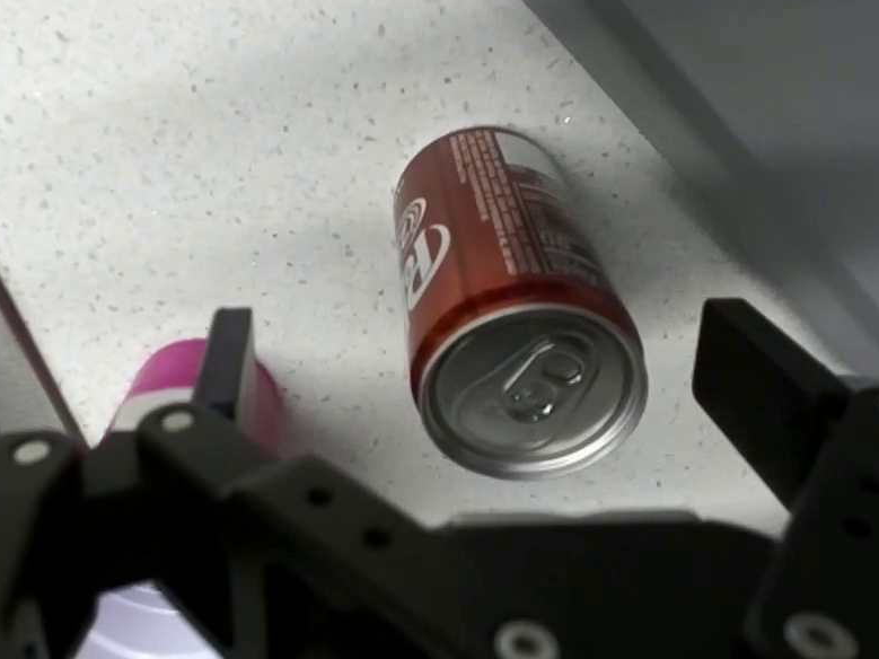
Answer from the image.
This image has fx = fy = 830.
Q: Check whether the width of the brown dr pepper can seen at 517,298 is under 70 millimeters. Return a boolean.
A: True
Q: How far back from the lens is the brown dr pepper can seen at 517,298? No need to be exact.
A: ~18 centimeters.
